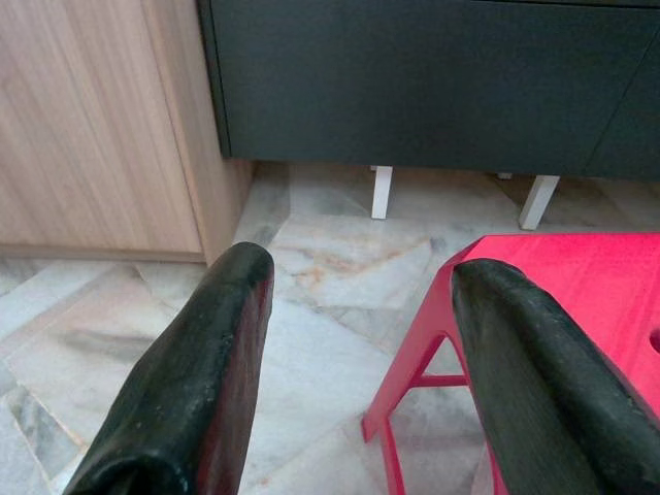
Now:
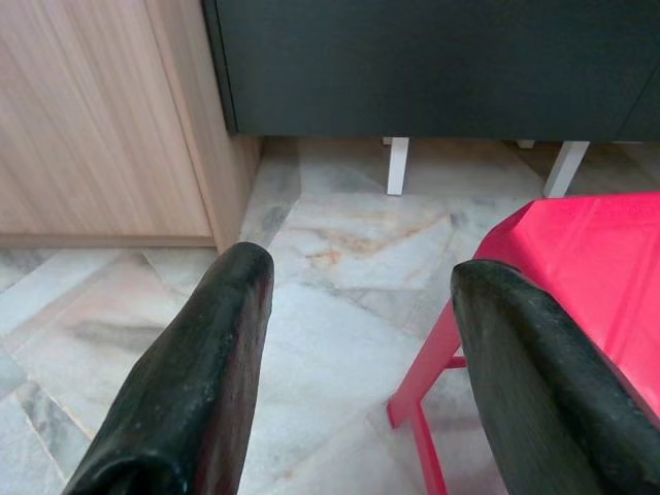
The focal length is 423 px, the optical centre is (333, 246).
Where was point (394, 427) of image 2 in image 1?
[366, 440]
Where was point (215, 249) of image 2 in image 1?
[204, 264]
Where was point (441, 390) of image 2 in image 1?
[413, 405]
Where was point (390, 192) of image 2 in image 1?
[374, 216]
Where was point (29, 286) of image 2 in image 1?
[23, 294]
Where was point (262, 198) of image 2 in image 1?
[252, 217]
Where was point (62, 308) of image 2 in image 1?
[54, 317]
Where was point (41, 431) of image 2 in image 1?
[29, 435]
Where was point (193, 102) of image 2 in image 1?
[190, 128]
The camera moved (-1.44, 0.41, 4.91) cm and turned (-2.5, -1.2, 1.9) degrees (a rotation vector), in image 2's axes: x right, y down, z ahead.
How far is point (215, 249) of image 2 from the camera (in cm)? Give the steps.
Same point in image 1: (204, 264)
Lens distortion: small
With the camera's turn undone = (204, 264) rotated by (2.5, 1.2, -1.9) degrees = (214, 250)
Shift in x = 214 − 215 = -1 px, too small to triangulate
Depth ≈ 91.1 cm
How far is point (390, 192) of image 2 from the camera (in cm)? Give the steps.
Same point in image 1: (374, 216)
Lens distortion: small
With the camera's turn undone = (374, 216) rotated by (2.5, 1.2, -1.9) degrees = (382, 196)
Shift in x = 382 − 390 = -8 px, too small to triangulate
Depth ≈ 104.3 cm
